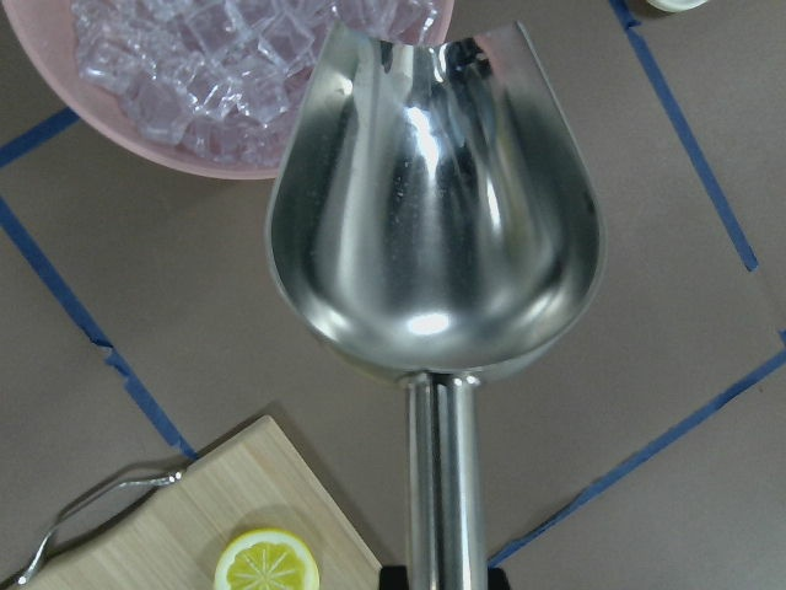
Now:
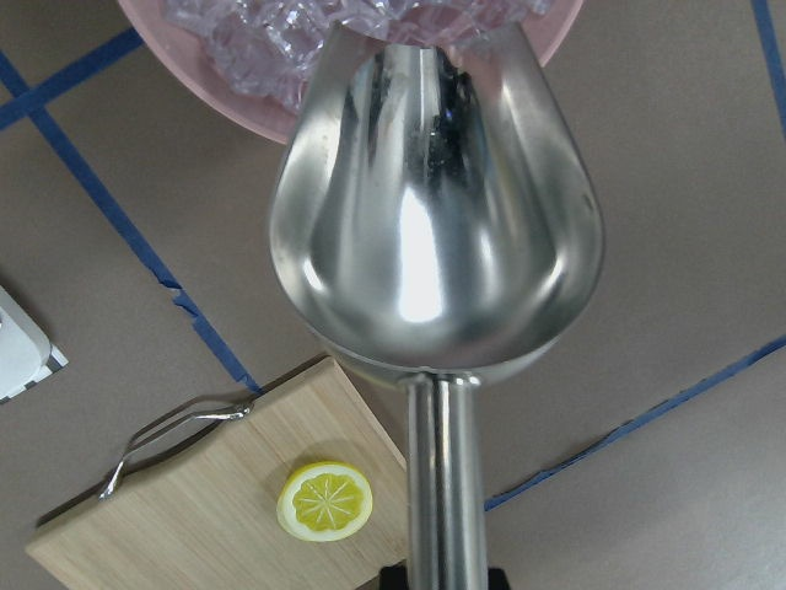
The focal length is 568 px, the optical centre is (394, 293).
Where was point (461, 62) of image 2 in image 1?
moved
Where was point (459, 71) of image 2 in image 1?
moved
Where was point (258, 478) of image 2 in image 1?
[192, 554]
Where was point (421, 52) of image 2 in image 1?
moved
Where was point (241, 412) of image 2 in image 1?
[172, 476]
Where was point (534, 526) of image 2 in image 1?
out of view
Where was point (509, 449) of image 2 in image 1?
hidden
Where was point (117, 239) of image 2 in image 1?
[50, 299]
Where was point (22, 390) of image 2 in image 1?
out of view
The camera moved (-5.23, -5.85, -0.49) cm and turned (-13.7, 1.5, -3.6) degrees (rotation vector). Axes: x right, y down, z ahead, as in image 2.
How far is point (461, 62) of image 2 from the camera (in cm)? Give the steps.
Match in image 1: it moved, so can't triangulate
Depth ≈ 11.8 cm
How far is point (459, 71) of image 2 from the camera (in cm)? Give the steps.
Match in image 1: it moved, so can't triangulate
Depth ≈ 11.8 cm
